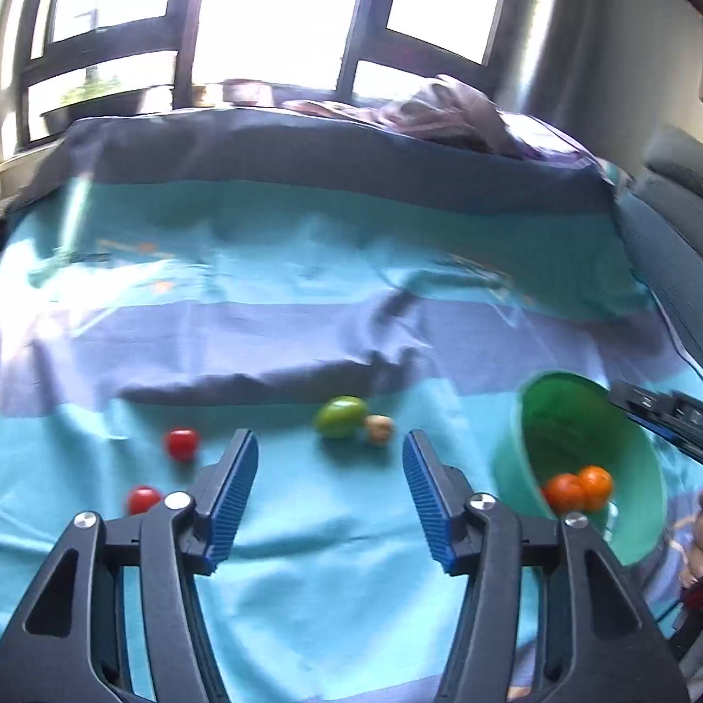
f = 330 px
check: width of the green fruit < 0.06 metres?
Answer: yes
Let me know the depth of the green fruit. Answer in metres.
Answer: 0.268
What's the distance to the red tomato @ column 145, row 496 from the camera position in metres?
Answer: 0.188
